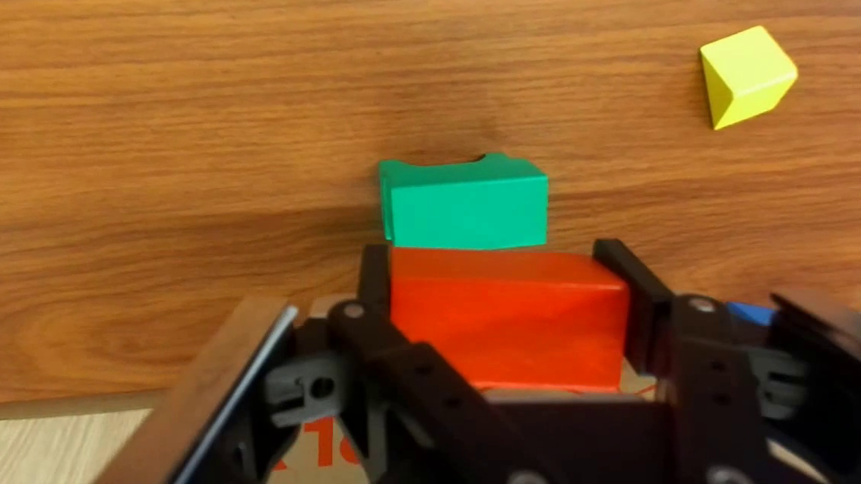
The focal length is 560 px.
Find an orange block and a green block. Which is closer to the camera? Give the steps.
Orange block: at (519, 314), depth ≈ 14.2 cm
Green block: at (465, 205), depth ≈ 19.8 cm
Comparison: 14.2 < 19.8
Answer: orange block
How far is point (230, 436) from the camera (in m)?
0.086
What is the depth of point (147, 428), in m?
0.086
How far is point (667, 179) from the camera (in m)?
0.272
